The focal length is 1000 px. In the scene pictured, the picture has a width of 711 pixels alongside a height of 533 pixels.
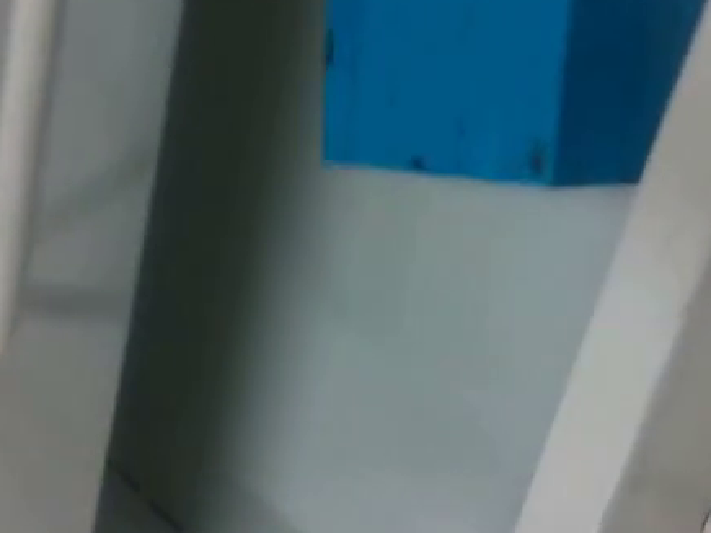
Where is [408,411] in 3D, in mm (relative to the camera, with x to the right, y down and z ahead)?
(14, 39, 267)

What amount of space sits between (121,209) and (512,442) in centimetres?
11.4

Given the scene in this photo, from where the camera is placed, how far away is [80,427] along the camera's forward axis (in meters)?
0.194

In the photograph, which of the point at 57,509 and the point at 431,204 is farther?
the point at 431,204

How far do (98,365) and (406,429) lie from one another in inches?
4.03

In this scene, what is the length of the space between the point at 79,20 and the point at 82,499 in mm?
95

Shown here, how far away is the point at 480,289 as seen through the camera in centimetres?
24.8

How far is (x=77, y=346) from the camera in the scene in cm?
18.6

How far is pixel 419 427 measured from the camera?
0.265 metres

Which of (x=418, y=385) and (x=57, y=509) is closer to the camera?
(x=57, y=509)

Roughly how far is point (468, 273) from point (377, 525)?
3.15 inches

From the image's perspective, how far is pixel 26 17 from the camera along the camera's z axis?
5.93 inches

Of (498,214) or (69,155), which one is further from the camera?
(498,214)

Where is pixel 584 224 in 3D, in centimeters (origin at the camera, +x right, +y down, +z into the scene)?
(5.1, -1.0, 22.3)

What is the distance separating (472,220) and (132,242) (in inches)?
3.72

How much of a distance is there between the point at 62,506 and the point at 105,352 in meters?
0.034

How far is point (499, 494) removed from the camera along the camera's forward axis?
0.806 feet

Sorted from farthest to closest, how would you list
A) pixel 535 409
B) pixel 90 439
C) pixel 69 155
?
pixel 535 409 > pixel 90 439 > pixel 69 155

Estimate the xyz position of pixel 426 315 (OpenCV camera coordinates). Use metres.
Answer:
(0.019, 0.013, 0.260)

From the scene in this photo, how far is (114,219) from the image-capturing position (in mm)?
180

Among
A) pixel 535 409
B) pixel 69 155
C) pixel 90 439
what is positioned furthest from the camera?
pixel 535 409

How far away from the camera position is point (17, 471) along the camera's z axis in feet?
0.623

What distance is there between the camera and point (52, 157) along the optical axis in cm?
16.8
